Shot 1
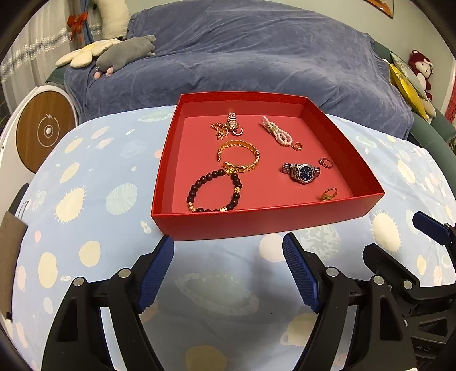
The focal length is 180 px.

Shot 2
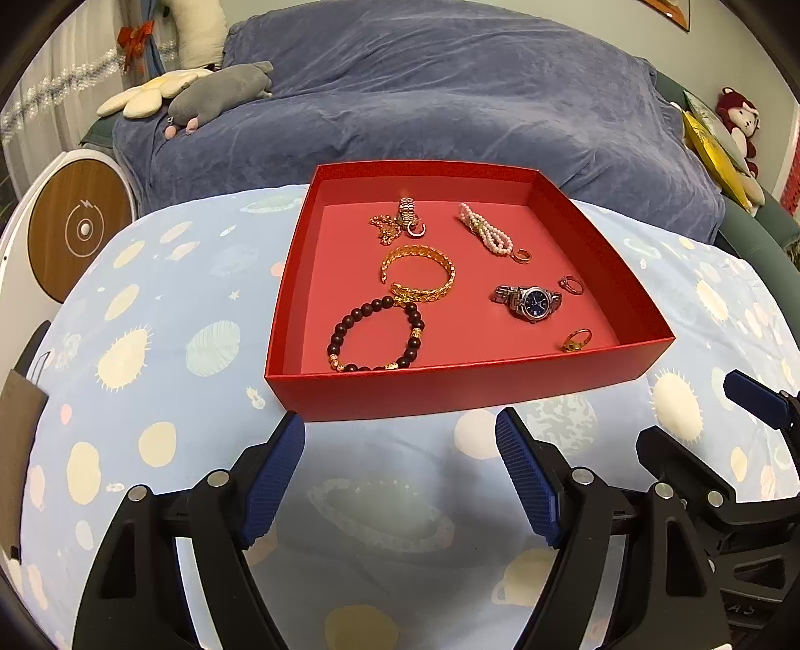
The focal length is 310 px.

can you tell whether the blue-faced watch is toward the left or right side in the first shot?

right

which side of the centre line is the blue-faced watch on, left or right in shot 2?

right

